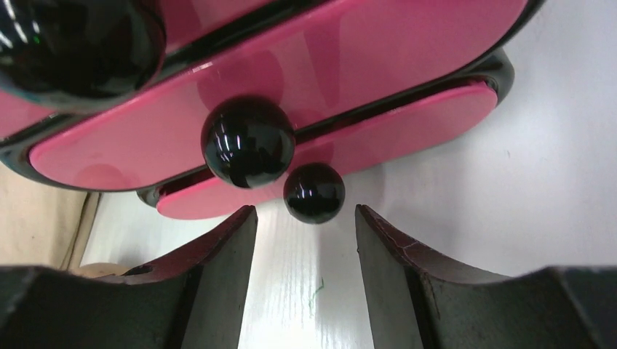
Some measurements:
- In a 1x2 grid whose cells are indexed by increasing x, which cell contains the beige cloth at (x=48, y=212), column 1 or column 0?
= column 0
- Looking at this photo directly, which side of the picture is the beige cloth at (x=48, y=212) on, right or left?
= left
